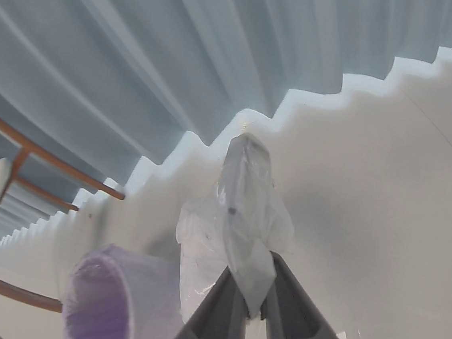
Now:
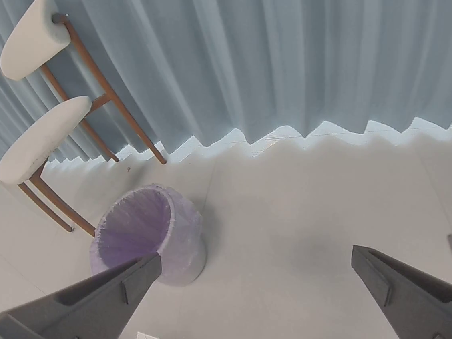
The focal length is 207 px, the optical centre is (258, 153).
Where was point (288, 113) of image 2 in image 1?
[243, 95]
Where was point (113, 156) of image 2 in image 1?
[71, 206]
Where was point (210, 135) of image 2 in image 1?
[159, 150]
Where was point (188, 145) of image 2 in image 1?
[140, 169]
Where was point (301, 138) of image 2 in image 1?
[268, 119]
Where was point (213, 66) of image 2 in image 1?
[131, 66]
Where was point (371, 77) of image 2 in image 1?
[334, 19]
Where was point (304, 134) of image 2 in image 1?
[270, 113]
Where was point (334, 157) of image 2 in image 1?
[314, 130]
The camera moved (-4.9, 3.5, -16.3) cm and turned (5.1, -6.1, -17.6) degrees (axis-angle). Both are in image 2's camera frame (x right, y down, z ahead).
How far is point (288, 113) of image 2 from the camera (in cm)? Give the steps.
In image 1: (243, 95)
Lens distortion: small
Corrected for the turn = (243, 95) rotated by (-5.1, 6.1, 17.6) degrees = (280, 116)
Disparity in x = 280 - 288 = -8 px, too small to triangulate
Depth by eye ≈ 80.5 cm
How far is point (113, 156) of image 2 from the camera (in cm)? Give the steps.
In image 1: (71, 206)
Lens distortion: too large to triangulate
Depth by eye ≈ 97.1 cm
